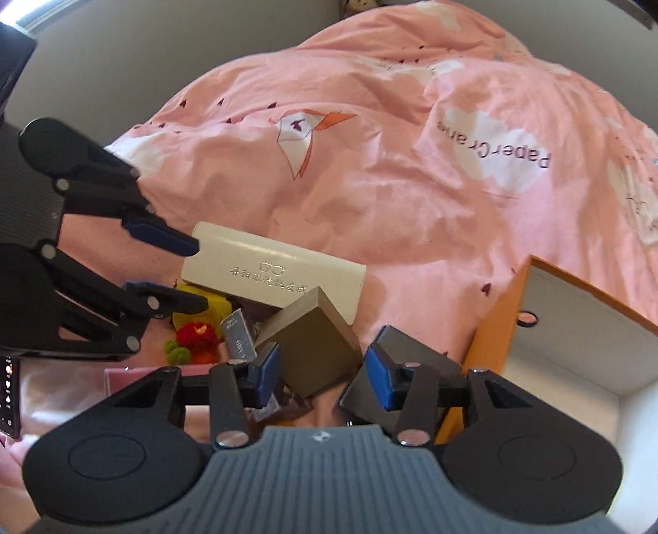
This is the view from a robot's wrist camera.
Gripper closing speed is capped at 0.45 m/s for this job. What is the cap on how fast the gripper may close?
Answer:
The gripper's closing speed is capped at 0.45 m/s.
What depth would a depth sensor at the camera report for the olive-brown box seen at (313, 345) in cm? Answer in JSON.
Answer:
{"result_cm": 21.3}
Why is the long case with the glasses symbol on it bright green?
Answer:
It isn't green; it's cream.
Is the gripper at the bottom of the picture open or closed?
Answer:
It's open.
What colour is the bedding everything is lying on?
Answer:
The bedding is mostly pink.
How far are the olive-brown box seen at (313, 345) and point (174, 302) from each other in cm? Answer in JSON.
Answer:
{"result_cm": 9.8}
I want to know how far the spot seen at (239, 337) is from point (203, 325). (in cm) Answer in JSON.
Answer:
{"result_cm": 3.7}
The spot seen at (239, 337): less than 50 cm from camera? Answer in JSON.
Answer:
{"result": true}
